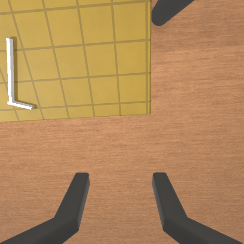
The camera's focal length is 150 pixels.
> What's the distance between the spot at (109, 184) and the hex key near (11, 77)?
1139mm
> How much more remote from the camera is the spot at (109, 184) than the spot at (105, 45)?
1008mm
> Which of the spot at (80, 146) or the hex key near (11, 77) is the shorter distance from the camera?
the hex key near (11, 77)
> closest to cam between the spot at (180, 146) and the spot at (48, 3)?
the spot at (48, 3)
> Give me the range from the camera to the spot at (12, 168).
1150mm
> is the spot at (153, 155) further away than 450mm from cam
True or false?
true
